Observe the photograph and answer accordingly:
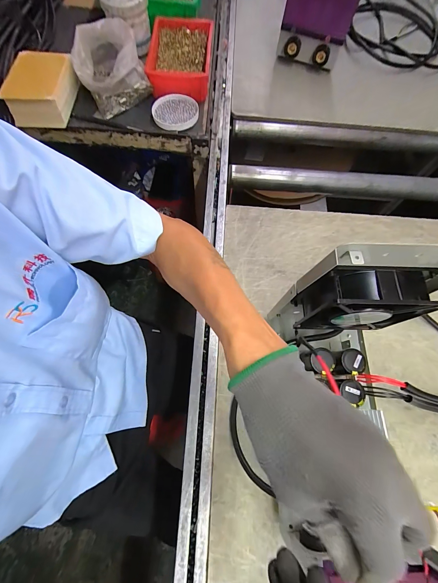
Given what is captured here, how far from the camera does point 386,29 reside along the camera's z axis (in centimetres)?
71.6

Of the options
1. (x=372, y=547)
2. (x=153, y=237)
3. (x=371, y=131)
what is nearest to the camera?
(x=372, y=547)

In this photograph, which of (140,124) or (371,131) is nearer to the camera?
(140,124)

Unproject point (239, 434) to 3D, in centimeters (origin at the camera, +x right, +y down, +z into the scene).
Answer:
(3.0, 20.8, 37.9)

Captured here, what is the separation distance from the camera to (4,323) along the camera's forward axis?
9.10 inches

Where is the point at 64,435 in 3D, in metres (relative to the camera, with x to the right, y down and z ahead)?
(-0.199, 0.187, 0.338)

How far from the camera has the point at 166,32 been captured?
1.864 ft

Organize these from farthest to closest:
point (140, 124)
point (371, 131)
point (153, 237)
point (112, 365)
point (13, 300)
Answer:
point (371, 131), point (140, 124), point (112, 365), point (153, 237), point (13, 300)

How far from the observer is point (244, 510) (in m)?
0.353

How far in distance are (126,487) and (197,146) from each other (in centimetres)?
70.8

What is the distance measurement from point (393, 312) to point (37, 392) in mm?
386

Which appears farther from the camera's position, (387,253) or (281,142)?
(281,142)

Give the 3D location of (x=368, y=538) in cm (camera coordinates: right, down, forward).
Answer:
(7.8, 12.9, 13.7)

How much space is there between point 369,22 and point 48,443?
117.6 centimetres

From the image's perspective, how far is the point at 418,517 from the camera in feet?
0.484

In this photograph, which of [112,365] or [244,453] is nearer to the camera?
[244,453]

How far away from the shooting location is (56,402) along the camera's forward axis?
11.99 inches

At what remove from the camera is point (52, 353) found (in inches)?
11.43

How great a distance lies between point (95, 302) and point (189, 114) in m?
0.478

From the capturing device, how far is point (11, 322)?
0.780 ft

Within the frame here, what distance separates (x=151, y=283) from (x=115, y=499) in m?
0.847

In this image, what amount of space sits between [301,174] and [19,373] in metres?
0.595

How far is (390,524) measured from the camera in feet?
0.439
